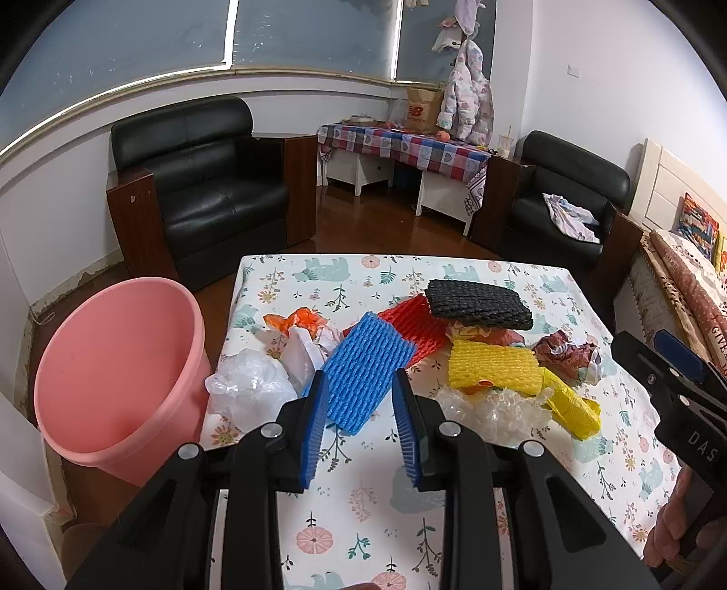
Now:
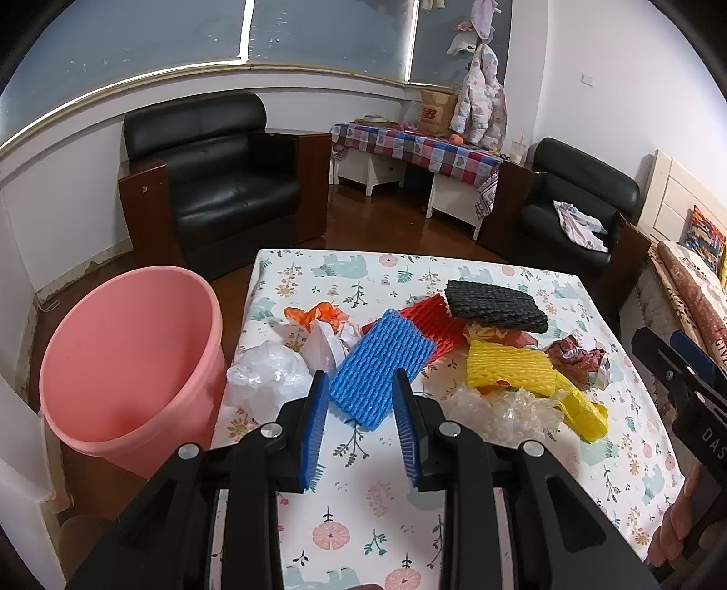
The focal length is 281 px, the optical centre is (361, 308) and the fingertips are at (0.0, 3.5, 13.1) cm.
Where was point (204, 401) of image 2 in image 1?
[190, 409]
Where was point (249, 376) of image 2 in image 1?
[226, 384]
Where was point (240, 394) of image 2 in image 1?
[220, 403]
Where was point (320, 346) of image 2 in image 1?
[298, 352]
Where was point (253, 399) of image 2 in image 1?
[233, 407]
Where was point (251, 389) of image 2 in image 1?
[229, 397]
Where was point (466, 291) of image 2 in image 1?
[447, 290]
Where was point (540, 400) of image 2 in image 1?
[526, 399]
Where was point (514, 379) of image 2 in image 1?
[497, 379]
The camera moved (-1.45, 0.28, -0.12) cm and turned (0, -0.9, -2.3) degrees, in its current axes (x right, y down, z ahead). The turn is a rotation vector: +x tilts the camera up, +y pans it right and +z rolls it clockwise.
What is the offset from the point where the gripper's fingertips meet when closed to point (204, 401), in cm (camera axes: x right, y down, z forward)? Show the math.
Same point in image 1: (190, 409)
Lens distortion: too large to triangulate
Depth ~ 18.5 cm
Right of the camera ~ -12.2 cm
Down from the camera ~ 7.2 cm
Offset = (right, down, depth) - fingertips = (-12.2, 7.2, 18.5) - (0.0, 3.5, 13.1) = (-12.2, 3.7, 5.4) cm
Would the fingertips close on that exact spot? no
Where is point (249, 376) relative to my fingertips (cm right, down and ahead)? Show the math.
Same point in image 1: (226, 384)
Lens distortion: too large to triangulate
Depth ~ 15.8 cm
Right of the camera ~ -6.9 cm
Down from the camera ~ 4.1 cm
Offset = (right, down, depth) - fingertips = (-6.9, 4.1, 15.8) - (0.0, 3.5, 13.1) = (-6.9, 0.6, 2.7) cm
Would the fingertips close on that exact spot? no
